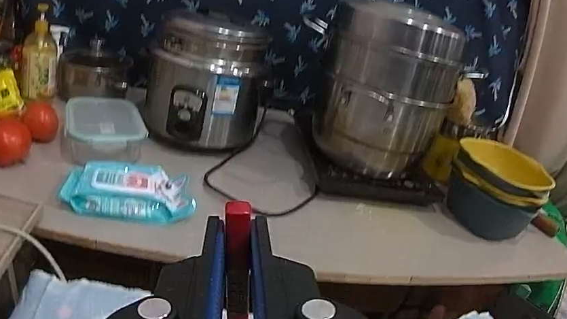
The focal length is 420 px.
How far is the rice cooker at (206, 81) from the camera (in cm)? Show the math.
Actual span ≈ 23.3 cm
Endpoints: (148, 75), (264, 88)
Span in pixels = √((264 - 148)² + (88 - 75)²) = 117 px
Depth = focal length · actual span / span in pixels = 420 · 23.3 / 117 = 83.6 cm
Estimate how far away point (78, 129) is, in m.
0.690
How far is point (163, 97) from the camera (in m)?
0.799
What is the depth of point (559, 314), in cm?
69.6
